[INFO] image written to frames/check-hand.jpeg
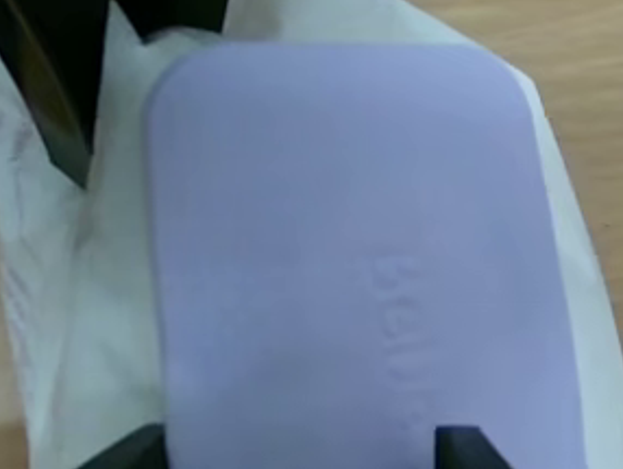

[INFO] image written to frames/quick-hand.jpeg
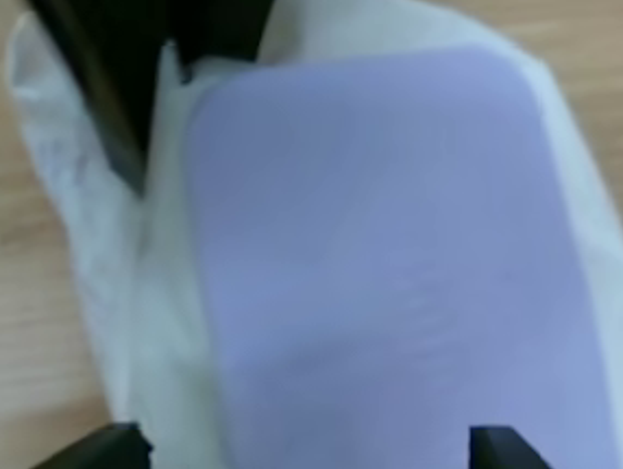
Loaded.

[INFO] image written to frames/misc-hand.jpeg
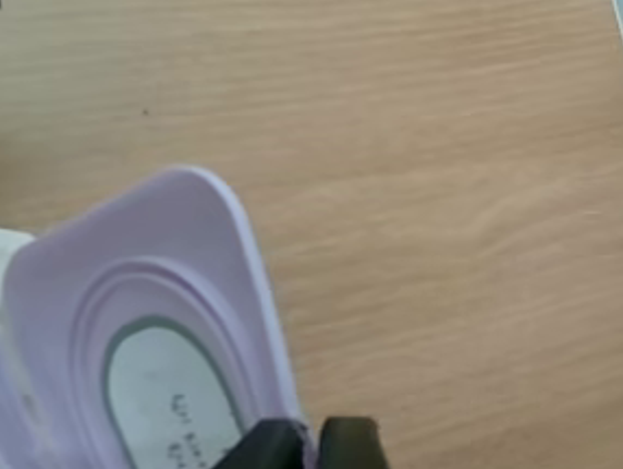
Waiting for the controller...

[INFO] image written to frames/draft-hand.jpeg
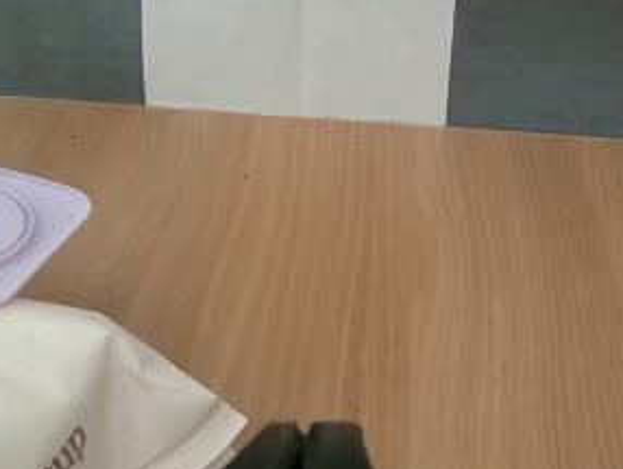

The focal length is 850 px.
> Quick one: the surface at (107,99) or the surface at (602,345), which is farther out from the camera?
The surface at (107,99).
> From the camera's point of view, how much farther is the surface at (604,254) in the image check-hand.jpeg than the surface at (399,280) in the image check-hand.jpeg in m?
0.093 m.
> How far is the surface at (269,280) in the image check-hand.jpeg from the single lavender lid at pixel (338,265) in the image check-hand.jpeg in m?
0.011 m.
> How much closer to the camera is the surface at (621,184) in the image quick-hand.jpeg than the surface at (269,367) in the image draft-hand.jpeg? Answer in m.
0.064 m.
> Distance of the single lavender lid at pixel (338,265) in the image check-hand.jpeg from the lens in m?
0.129 m.
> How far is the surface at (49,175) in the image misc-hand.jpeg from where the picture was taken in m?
0.208 m.
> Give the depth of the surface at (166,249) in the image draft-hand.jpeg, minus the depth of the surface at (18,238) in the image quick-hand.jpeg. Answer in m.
0.137 m.
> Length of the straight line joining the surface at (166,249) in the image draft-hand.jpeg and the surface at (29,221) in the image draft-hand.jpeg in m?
0.092 m.
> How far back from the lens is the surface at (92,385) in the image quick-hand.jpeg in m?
0.211 m.
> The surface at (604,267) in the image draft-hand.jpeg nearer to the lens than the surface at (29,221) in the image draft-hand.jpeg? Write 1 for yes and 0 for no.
0
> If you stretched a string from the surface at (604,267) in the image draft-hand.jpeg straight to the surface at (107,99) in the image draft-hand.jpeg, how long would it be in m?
0.264 m.
